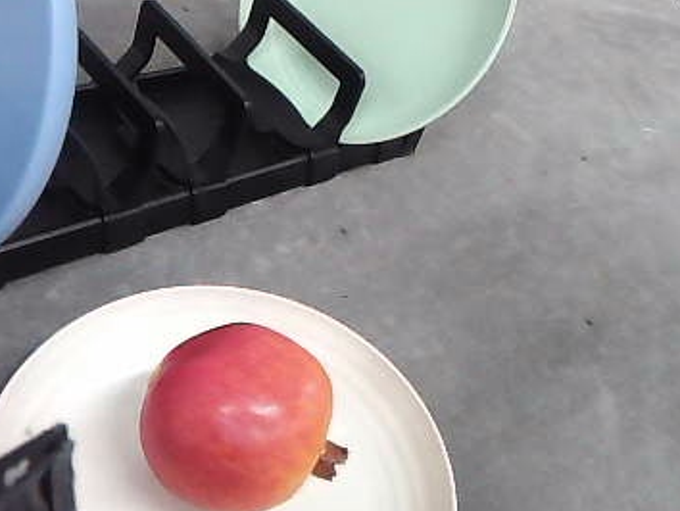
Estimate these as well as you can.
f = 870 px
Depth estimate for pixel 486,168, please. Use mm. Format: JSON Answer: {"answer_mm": 644}
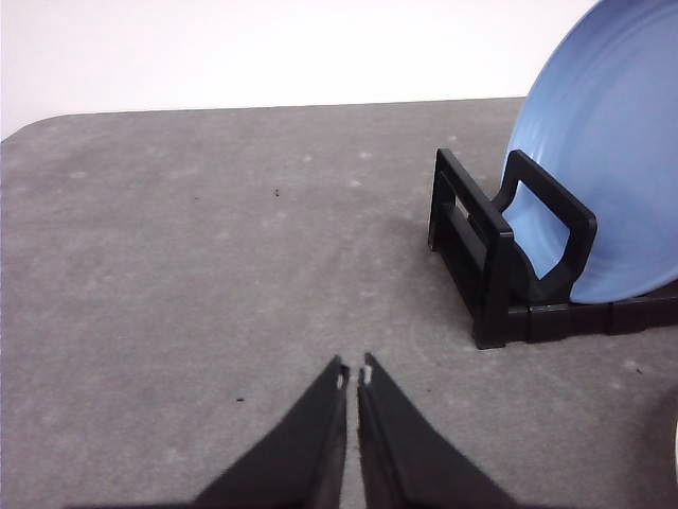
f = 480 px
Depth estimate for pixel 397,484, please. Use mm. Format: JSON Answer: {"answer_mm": 72}
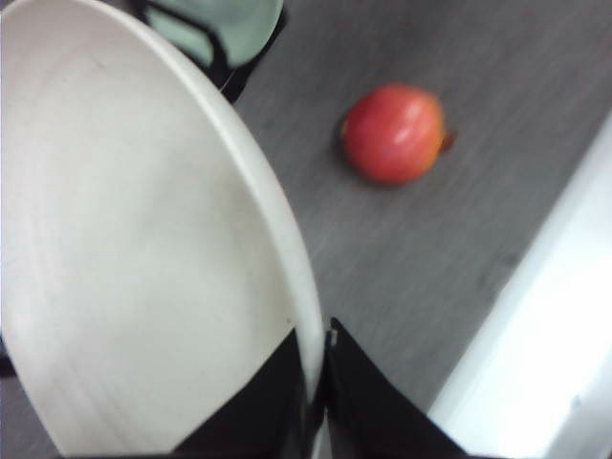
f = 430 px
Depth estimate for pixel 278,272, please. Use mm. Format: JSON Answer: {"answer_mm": 132}
